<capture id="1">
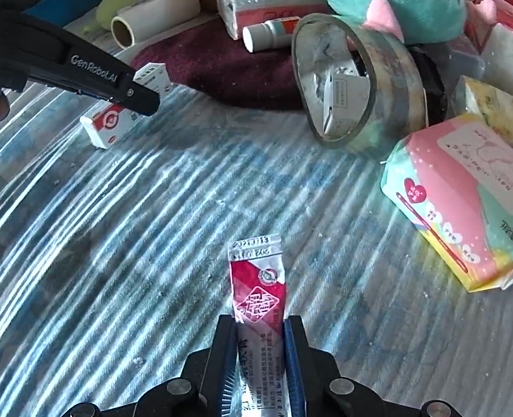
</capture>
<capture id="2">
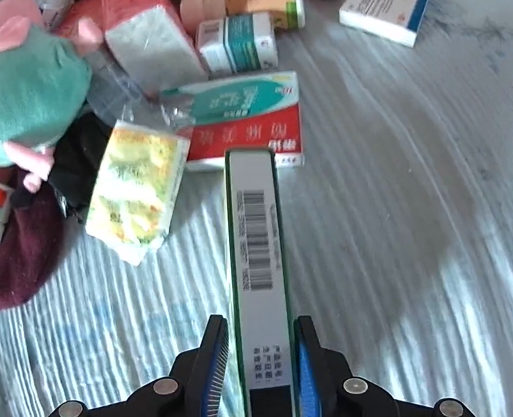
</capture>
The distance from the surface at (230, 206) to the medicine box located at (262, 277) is 1.0 inches.
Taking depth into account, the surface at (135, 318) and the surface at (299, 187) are 5.4 inches apart.
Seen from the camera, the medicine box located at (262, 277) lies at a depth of 3.9 inches.
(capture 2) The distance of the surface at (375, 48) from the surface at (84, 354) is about 13.2 inches.
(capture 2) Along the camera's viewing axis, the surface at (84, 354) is 7.4 inches out.
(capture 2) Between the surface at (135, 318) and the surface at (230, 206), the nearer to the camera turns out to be the surface at (230, 206).
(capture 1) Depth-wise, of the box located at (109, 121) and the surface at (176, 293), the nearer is the surface at (176, 293).
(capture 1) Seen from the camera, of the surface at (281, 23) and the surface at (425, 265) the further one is the surface at (281, 23).
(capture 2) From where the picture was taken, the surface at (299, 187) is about 8.0 inches away.
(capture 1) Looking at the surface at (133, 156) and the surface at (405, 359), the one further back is the surface at (133, 156).
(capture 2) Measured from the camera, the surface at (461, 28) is 9.3 inches away.
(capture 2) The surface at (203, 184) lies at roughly 8.5 inches from the camera.
